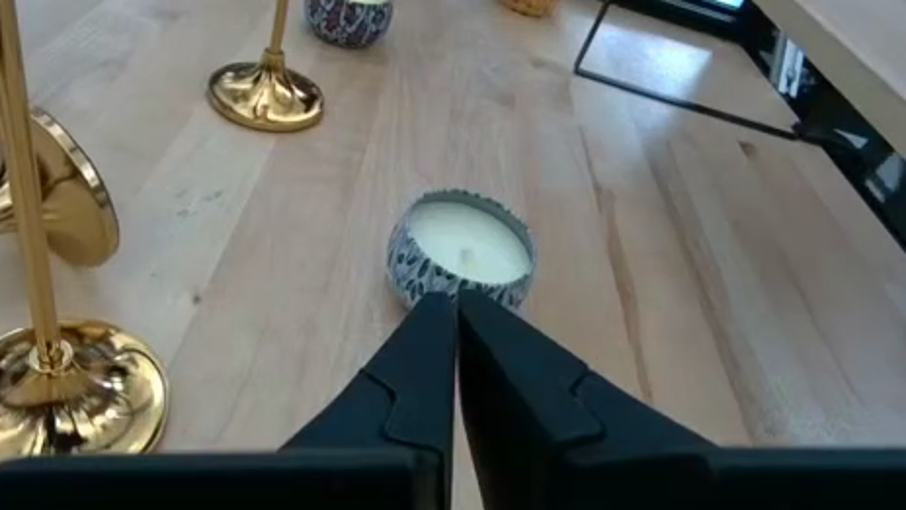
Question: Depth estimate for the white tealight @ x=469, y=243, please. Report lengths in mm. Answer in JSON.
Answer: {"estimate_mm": 269}

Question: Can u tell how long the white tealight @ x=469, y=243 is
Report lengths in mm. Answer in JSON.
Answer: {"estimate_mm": 55}

